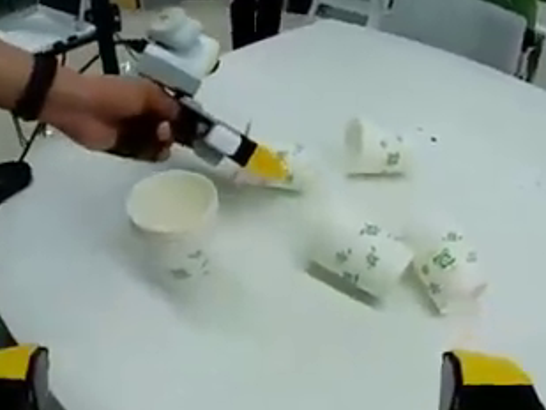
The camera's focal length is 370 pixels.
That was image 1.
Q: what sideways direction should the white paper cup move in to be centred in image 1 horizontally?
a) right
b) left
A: a
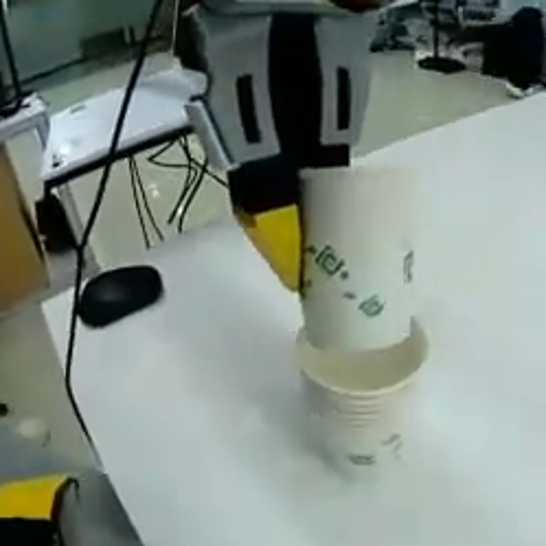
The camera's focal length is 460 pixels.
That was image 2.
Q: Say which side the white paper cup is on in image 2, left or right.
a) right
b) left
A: a
